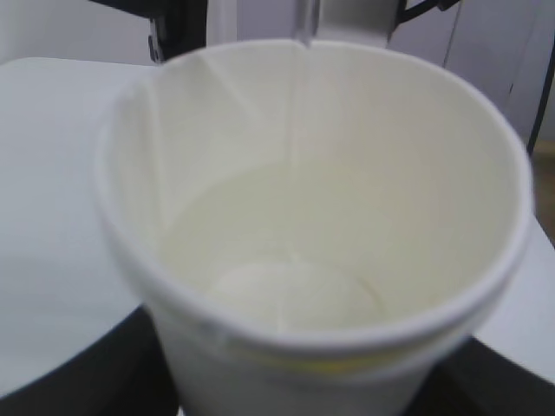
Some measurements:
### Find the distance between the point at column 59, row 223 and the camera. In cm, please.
That's 27.4 centimetres.

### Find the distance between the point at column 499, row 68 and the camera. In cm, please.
That's 80.5 centimetres.

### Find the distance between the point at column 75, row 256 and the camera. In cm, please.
That's 25.0 centimetres.

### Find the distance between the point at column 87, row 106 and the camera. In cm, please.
That's 42.4 centimetres.

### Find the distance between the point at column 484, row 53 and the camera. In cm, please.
That's 78.7 centimetres.

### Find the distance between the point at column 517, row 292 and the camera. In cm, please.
That's 24.4 centimetres.

